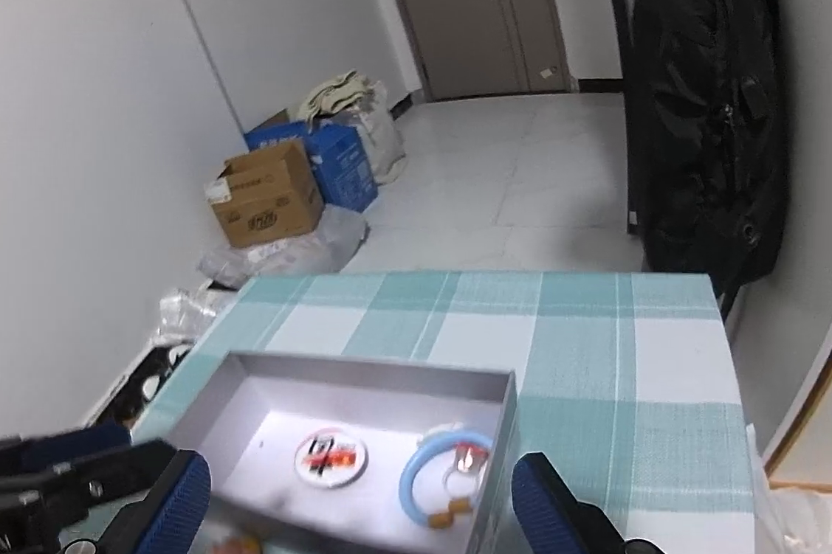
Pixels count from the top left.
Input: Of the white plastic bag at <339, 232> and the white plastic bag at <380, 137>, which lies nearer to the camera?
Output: The white plastic bag at <339, 232>.
